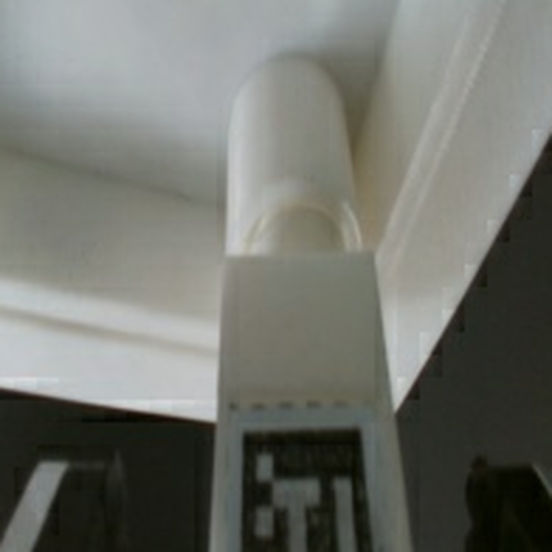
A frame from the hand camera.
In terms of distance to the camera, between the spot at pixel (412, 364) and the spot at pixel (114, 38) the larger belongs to the spot at pixel (412, 364).
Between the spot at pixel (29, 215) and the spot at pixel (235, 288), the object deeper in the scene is the spot at pixel (29, 215).
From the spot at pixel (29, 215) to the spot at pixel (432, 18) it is 10.3 cm.
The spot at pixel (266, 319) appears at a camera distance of 7.6 cm.
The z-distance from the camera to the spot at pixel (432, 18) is 9.2 cm.
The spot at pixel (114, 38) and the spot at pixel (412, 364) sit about 9.6 cm from each other.
